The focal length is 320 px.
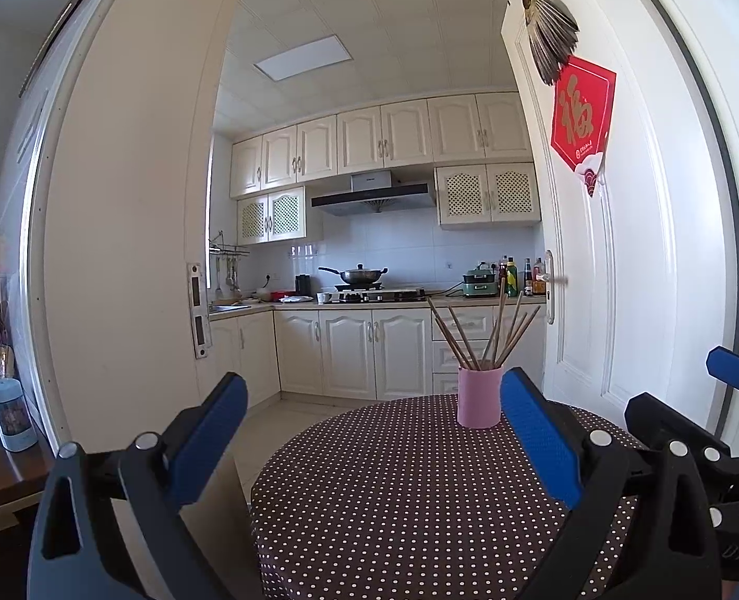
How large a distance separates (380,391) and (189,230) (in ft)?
6.291

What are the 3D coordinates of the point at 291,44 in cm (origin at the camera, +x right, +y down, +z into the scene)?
(-44.1, -139.6, 132.7)

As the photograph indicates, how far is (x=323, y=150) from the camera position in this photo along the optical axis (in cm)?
225.8

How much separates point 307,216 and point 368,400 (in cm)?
148.1

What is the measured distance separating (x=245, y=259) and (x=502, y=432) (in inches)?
108.73

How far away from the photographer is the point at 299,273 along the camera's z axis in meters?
2.782

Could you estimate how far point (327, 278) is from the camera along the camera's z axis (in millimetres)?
2693

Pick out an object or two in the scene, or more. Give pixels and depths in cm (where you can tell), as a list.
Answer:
- pink cup (479, 397): 48.2 cm
- open white door (606, 271): 58.0 cm
- small bottle (11, 414)

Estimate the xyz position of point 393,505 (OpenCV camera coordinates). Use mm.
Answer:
(26, 237, 317)

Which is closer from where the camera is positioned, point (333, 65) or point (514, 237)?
point (333, 65)

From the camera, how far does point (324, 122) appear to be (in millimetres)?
2232

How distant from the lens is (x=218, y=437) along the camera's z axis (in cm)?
8.6

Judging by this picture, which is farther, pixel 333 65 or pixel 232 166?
pixel 232 166

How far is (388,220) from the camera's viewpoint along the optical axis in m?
2.484

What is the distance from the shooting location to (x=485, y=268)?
2.137 metres

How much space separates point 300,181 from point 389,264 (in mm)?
954

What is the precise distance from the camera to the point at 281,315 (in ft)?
7.608

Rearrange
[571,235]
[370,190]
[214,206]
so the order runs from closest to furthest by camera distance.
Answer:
[571,235]
[370,190]
[214,206]
